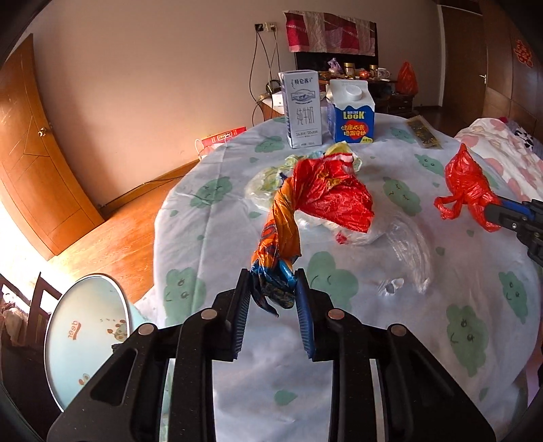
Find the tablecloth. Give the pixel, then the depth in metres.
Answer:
[203,238], 0.210 metres

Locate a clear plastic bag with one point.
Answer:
(403,238)

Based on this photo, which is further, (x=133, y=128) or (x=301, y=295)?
(x=133, y=128)

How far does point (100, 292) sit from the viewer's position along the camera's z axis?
0.23 meters

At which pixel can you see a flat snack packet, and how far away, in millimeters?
(424, 133), 302 millimeters

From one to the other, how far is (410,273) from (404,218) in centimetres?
6.9

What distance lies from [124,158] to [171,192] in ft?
4.80

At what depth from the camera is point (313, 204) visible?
0.14 m

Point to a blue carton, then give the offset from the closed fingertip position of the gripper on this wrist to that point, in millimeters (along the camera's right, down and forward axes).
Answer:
(353,115), offset (135, -213, 165)

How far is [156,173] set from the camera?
147.8cm

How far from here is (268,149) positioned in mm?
337

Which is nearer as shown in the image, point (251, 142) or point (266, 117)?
point (251, 142)

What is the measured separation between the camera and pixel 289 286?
0.11m

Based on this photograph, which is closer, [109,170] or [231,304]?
[231,304]

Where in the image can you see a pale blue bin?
[88, 333]

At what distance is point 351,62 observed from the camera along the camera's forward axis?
1.31 meters

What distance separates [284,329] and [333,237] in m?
0.10

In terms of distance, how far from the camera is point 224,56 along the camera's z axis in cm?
112.2

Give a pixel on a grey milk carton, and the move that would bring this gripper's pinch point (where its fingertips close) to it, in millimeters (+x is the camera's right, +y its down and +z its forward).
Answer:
(301,108), offset (47, -212, 158)

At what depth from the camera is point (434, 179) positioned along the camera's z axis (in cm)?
23.1

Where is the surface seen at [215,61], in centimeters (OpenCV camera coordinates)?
(-40.1, -114.8, 112.6)

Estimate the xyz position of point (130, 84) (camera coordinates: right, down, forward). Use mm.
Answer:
(-975, -957, 952)

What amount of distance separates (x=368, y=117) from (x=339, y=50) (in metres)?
1.57
